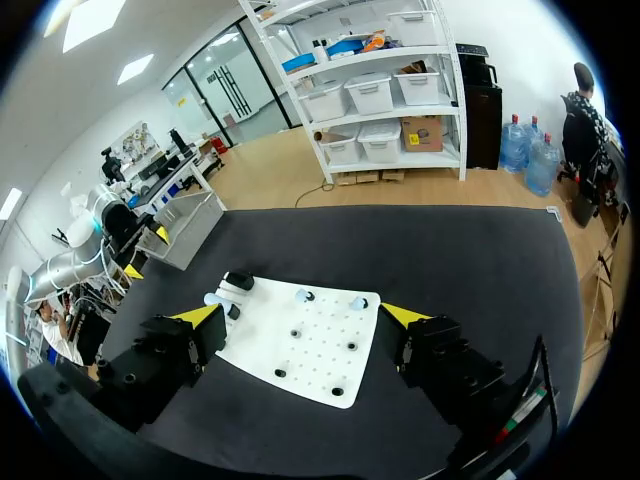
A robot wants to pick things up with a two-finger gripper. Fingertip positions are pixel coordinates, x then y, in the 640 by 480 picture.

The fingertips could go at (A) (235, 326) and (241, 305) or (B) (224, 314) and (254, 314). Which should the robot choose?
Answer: A

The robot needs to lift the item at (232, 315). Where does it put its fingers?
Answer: [[233, 327], [245, 305]]

